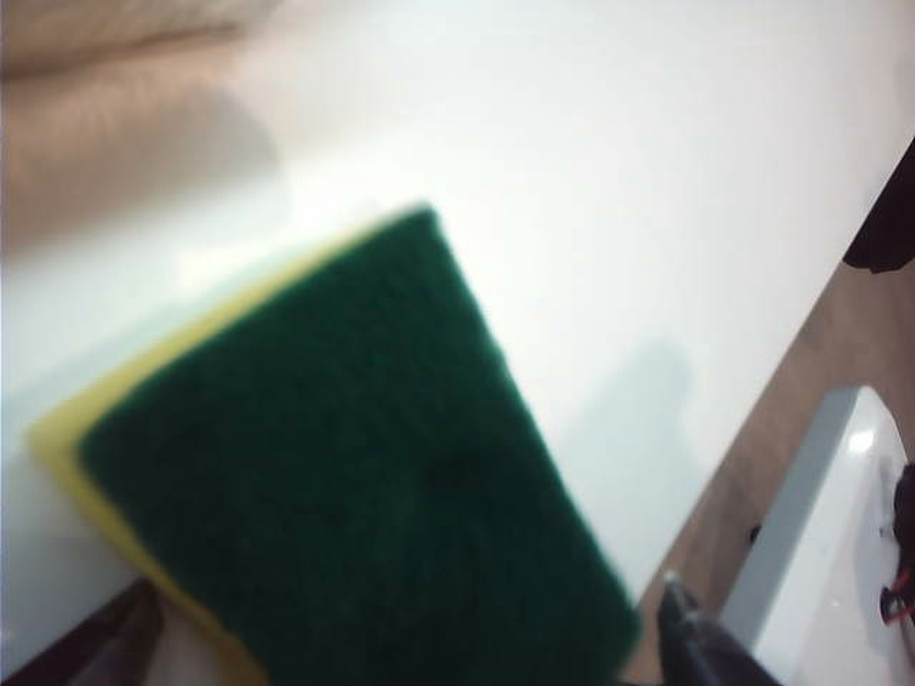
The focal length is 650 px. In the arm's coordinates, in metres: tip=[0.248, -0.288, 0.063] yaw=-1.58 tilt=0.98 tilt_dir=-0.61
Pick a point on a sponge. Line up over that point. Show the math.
Sponge: at (345, 472)
Spot straight below the gripper: (313, 584)
Gap right in the image ≈ 0.005 m
Gap up in the image ≈ 0.020 m
Image right, in the arm's axes = (cos(yaw), sin(yaw)) = (cos(-1.58), sin(-1.58)) = (-0.009, -1.000)
Image up, in the arm's axes = (-sin(yaw), cos(yaw)) = (1.000, -0.009)
Move = gap right × image right + gap up × image up = 0.005 × (-0.009, -1.000) + 0.020 × (1.000, -0.009) = (0.020, -0.005) m
New position = tip + move = (0.248, -0.288) + (0.020, -0.005) = (0.268, -0.293) m
Distance to move = √(0.020² + (-0.005)²) = 0.021 m
Already lined up (within 0.02 m)? 0.021 ≥ 0.02, so no
